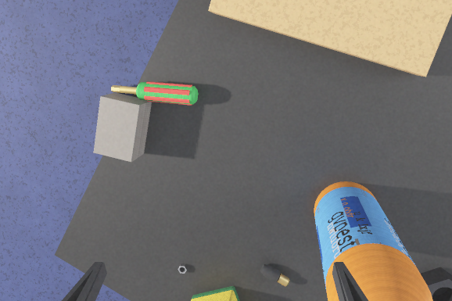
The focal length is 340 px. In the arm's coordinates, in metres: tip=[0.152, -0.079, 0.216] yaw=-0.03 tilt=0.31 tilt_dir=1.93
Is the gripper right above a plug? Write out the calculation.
Plug: at (274, 274)
Where the gripper would land: (266, 122)
Gap right in the image ≈ 0.012 m
Gap up in the image ≈ -0.173 m
Image right, in the arm's axes = (cos(yaw), sin(yaw)) = (cos(-0.03), sin(-0.03)) = (1.000, -0.030)
Image up, in the arm's axes = (-sin(yaw), cos(yaw)) = (0.030, 1.000)
Move = gap right · image right + gap up · image up = 0.012 · (1.000, -0.030) + (-0.173) · (0.030, 1.000) = (0.007, -0.173) m
Goal = tip + move = (0.152, -0.079) + (0.007, -0.173) = (0.159, -0.252) m
Length of the move = √(0.007² + (-0.173)²) = 0.173 m
Lined up (within 0.02 m)? 0.173 ≥ 0.02, so no
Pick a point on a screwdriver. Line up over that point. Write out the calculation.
Screwdriver: at (161, 92)
Where the gripper would land: (266, 122)
Gap right in the image ≈ -0.109 m
Gap up in the image ≈ 0.034 m
Image right, in the arm's axes = (cos(yaw), sin(yaw)) = (cos(-0.03), sin(-0.03)) = (1.000, -0.030)
Image up, in the arm's axes = (-sin(yaw), cos(yaw)) = (0.030, 1.000)
Move = gap right · image right + gap up · image up = -0.109 · (1.000, -0.030) + 0.034 · (0.030, 1.000) = (-0.108, 0.037) m
Goal = tip + move = (0.152, -0.079) + (-0.108, 0.037) = (0.044, -0.042) m
Length of the move = √((-0.108)² + 0.037²) = 0.114 m
Lined up already (within 0.02 m)? 0.114 ≥ 0.02, so no
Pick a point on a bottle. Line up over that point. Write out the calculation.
Bottle: at (368, 255)
Where the gripper would land: (266, 122)
Gap right in the image ≈ 0.080 m
Gap up in the image ≈ -0.064 m
Image right, in the arm's axes = (cos(yaw), sin(yaw)) = (cos(-0.03), sin(-0.03)) = (1.000, -0.030)
Image up, in the arm's axes = (-sin(yaw), cos(yaw)) = (0.030, 1.000)
Move = gap right · image right + gap up · image up = 0.080 · (1.000, -0.030) + (-0.064) · (0.030, 1.000) = (0.078, -0.066) m
Goal = tip + move = (0.152, -0.079) + (0.078, -0.066) = (0.230, -0.145) m
Length of the move = √(0.078² + (-0.066)²) = 0.102 m
Lined up already (within 0.02 m)? 0.102 ≥ 0.02, so no
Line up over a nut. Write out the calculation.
Nut: at (182, 270)
Where the gripper would land: (266, 122)
Gap right in the image ≈ -0.099 m
Gap up in the image ≈ -0.184 m
Image right, in the arm's axes = (cos(yaw), sin(yaw)) = (cos(-0.03), sin(-0.03)) = (1.000, -0.030)
Image up, in the arm's axes = (-sin(yaw), cos(yaw)) = (0.030, 1.000)
Move = gap right · image right + gap up · image up = -0.099 · (1.000, -0.030) + (-0.184) · (0.030, 1.000) = (-0.105, -0.181) m
Goal = tip + move = (0.152, -0.079) + (-0.105, -0.181) = (0.047, -0.260) m
Length of the move = √((-0.105)² + (-0.181)²) = 0.209 m
Lined up already (within 0.02 m)? 0.209 ≥ 0.02, so no
